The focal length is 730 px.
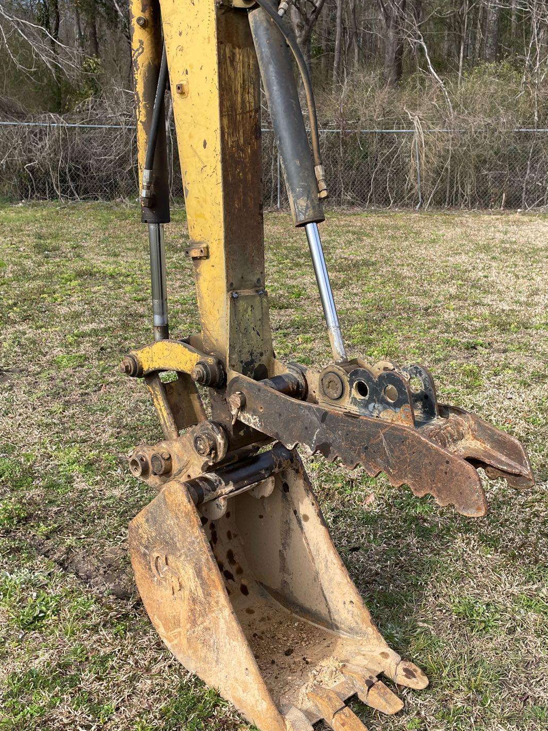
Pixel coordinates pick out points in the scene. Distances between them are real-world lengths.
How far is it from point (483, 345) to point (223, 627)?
403 cm

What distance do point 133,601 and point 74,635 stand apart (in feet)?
0.84

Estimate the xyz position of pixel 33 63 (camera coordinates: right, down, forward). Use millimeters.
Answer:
(-5493, -6923, 16903)

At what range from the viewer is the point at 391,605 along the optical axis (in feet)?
8.81

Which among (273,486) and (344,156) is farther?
(344,156)

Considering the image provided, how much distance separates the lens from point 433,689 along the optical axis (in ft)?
7.47

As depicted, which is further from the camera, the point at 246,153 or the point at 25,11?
the point at 25,11

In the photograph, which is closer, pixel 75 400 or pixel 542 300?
pixel 75 400

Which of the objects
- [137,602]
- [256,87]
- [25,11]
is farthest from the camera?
[25,11]

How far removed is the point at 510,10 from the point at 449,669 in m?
23.8

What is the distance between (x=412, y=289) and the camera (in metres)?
7.59

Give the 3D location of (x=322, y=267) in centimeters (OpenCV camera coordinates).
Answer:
(13, -27, 201)

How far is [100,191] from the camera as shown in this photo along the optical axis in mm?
15049

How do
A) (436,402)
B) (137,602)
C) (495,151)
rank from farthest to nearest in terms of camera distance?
(495,151), (137,602), (436,402)

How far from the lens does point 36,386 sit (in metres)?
4.92

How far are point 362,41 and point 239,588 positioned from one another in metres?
23.9

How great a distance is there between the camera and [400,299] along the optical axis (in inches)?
281

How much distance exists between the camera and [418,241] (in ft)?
35.7

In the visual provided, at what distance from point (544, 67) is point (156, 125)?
16696 millimetres

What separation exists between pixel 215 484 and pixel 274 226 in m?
10.8

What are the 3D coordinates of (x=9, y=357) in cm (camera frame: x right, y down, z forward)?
(-194, -6, 547)

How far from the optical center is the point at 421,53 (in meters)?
22.2

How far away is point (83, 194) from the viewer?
15.1 m
